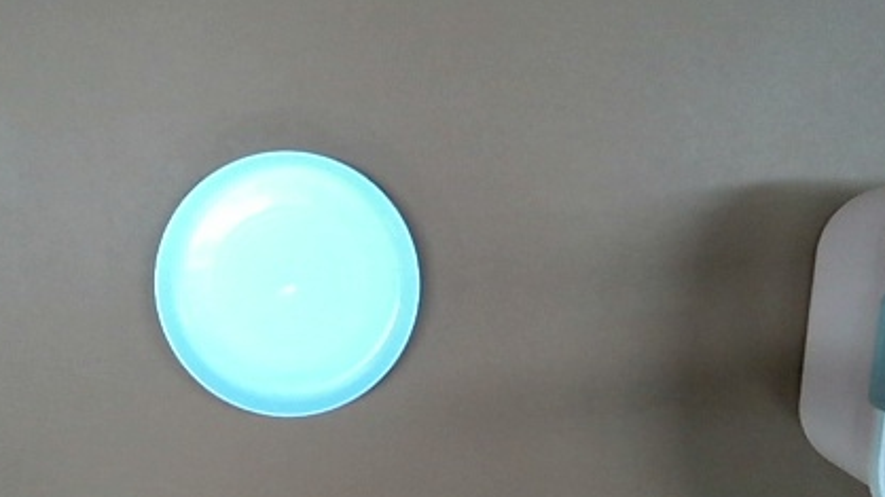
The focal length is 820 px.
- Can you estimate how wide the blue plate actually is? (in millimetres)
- Maybe 185 millimeters.
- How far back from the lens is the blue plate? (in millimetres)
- 582 millimeters from the camera.
